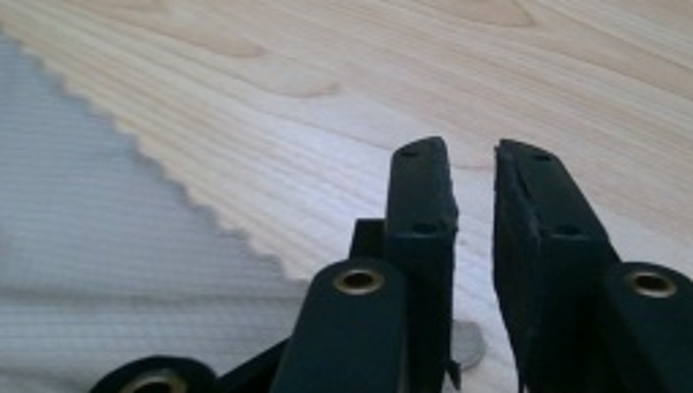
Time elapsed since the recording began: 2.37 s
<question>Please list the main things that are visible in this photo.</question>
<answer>Black gripper, grey cloth, wood-grain surface, small grey rounded object</answer>
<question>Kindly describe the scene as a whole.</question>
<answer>Two black gripper fingers extend from the bottom of the view over a pale surface with a wood-grain pattern. A grey fabric with a fine pattern and a zigzag edge lies on the left. A small grey rounded object is partly hidden behind the gripper.</answer>
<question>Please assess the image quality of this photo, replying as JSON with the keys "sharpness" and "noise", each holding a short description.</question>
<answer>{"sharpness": "somewhat soft", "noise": "slightly grainy"}</answer>
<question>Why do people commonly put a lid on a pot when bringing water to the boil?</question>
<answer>A lid traps heat and steam, so the water boils sooner and less energy is used.</answer>
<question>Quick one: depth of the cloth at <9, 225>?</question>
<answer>19.5 cm</answer>
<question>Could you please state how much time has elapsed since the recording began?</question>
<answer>The elapsed time is 2.37 seconds.</answer>
